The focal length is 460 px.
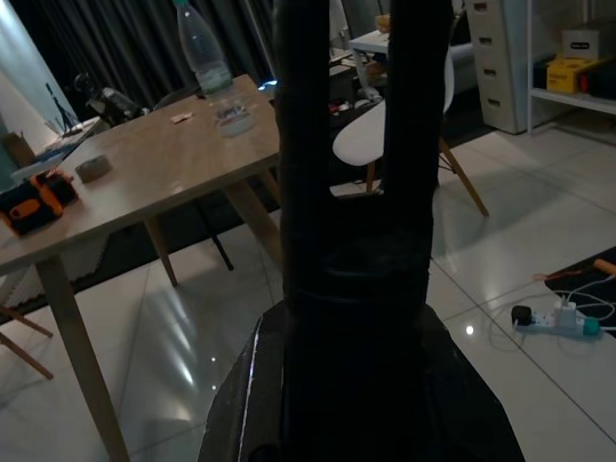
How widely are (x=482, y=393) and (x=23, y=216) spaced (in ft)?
3.06

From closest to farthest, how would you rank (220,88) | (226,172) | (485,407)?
(485,407)
(226,172)
(220,88)

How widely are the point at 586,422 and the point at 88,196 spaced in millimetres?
1106

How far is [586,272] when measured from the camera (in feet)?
4.05

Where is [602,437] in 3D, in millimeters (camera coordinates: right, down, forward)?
(558, 391, 874)

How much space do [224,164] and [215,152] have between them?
0.10 meters

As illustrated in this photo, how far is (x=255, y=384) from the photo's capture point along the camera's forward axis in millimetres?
72

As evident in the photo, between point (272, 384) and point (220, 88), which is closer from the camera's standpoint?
point (272, 384)

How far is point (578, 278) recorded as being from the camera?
4.016 ft

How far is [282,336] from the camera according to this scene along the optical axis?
8.2cm

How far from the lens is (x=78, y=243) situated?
763mm

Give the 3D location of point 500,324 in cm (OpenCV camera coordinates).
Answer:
(49.2, 24.0, 118.3)

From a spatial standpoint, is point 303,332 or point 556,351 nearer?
point 303,332

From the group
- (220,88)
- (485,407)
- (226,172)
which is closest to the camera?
(485,407)

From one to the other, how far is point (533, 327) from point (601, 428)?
0.29 m

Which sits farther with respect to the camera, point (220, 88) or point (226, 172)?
point (220, 88)

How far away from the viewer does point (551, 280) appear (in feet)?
4.10

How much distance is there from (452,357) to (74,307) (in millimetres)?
942

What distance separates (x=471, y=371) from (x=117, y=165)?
3.885ft

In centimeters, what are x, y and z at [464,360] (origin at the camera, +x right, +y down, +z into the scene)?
(2.7, 2.2, 7.8)

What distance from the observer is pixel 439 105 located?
0.221 feet

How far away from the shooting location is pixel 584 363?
1013 millimetres

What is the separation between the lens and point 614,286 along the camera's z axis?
116.1cm
